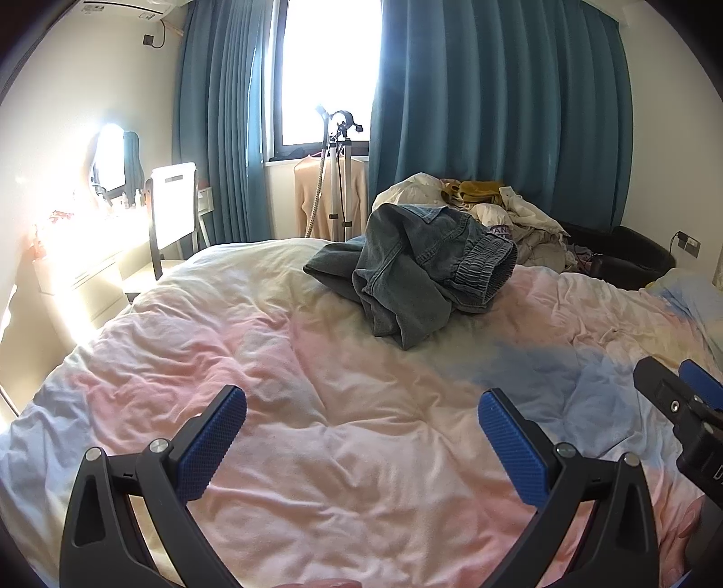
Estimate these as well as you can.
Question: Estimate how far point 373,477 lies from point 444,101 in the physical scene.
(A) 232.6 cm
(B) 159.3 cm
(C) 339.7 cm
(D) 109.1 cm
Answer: B

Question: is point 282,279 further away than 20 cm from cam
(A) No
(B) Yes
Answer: B

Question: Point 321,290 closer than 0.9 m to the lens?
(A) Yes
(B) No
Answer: A

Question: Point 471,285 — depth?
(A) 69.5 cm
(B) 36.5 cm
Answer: B

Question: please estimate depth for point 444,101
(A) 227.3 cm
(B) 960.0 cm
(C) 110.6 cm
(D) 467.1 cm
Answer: C

